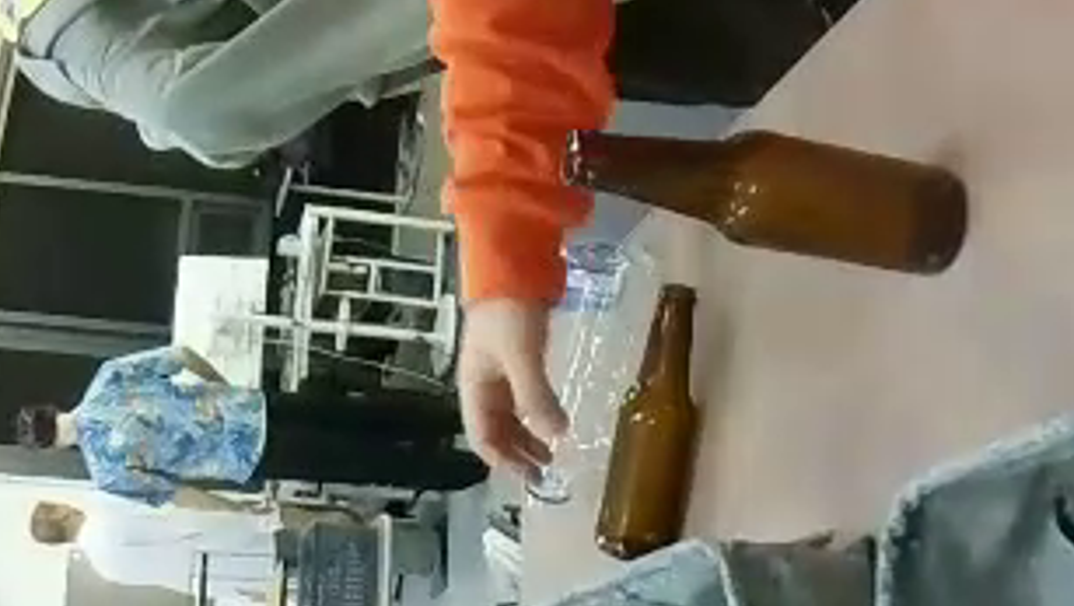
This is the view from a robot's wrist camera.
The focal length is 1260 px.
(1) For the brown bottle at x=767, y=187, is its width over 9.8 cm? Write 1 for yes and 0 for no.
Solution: 0
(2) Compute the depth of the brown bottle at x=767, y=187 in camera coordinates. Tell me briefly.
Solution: The distance between the lens and the brown bottle at x=767, y=187 is 545 mm.
